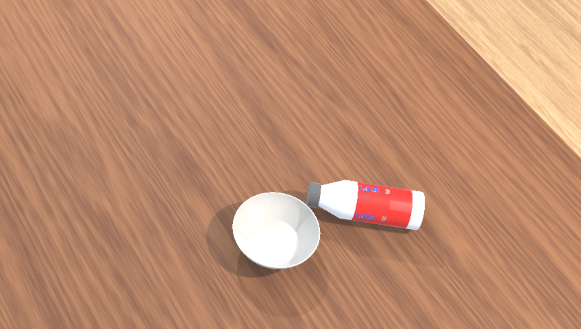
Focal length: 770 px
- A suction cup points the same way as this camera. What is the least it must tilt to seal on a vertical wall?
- 52°.
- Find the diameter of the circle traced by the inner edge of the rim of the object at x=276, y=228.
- 0.100 meters.
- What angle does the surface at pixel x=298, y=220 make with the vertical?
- 38°.
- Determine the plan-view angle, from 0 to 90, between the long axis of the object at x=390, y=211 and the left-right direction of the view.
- 4°.
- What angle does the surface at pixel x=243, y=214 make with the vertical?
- 31°.
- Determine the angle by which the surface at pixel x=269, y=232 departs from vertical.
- 90°.
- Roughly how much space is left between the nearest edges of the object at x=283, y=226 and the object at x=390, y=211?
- 0.010 meters.
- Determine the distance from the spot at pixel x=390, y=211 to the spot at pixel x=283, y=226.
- 0.130 meters.
